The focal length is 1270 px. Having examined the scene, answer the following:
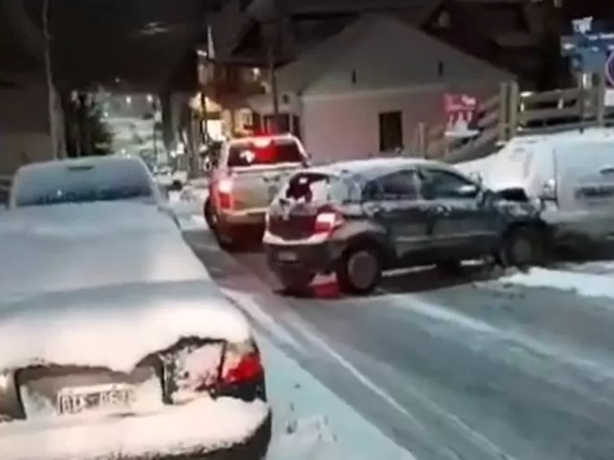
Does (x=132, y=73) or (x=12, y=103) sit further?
(x=132, y=73)

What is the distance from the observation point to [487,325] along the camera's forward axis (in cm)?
1267

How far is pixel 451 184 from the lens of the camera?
1620 centimetres

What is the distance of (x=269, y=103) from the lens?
5477 centimetres

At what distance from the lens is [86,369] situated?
6092 millimetres

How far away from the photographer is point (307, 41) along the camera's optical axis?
179ft

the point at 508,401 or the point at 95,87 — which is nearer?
the point at 508,401

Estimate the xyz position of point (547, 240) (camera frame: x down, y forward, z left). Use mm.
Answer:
(142, 16643, -3161)

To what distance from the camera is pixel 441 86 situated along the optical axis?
50499 mm

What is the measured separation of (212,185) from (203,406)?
16.6 m

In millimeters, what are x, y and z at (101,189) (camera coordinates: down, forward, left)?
(-458, 14151, 2304)

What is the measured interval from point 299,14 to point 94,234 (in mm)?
48055

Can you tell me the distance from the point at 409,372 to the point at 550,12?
4753 cm

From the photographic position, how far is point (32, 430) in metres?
6.06

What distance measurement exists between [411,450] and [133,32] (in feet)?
188

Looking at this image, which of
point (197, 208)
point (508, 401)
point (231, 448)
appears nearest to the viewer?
point (231, 448)

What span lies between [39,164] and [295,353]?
459cm

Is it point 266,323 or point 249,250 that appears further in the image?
point 249,250

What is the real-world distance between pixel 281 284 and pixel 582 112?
1689 cm

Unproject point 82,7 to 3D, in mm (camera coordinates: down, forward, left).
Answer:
(-10384, 58818, 10450)

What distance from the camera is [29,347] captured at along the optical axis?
19.9ft

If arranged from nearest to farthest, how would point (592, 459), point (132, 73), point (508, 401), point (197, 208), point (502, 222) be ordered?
1. point (592, 459)
2. point (508, 401)
3. point (502, 222)
4. point (197, 208)
5. point (132, 73)

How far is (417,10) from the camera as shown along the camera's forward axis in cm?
5575
